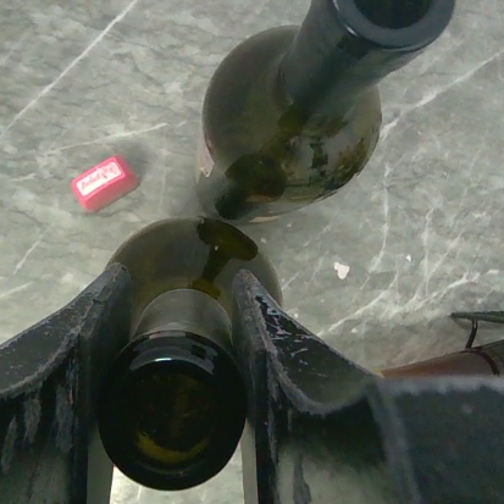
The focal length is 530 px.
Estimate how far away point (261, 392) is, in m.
0.09
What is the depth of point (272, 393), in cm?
7.7
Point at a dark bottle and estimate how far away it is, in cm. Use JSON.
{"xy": [291, 104], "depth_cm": 17.3}
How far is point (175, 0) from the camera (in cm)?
41.1
